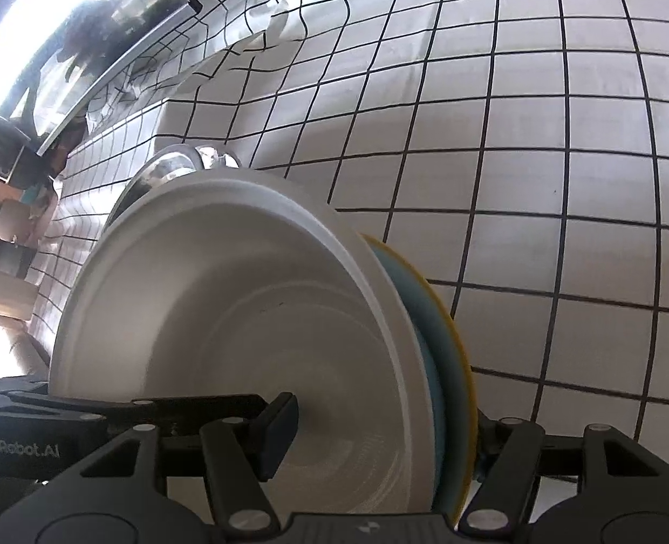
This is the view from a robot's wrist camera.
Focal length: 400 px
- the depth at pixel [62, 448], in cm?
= 8.5
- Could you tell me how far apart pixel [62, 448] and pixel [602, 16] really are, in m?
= 0.348
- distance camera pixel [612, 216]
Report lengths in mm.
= 153
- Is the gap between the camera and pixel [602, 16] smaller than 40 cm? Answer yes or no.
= Yes
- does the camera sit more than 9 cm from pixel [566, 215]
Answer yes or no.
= Yes
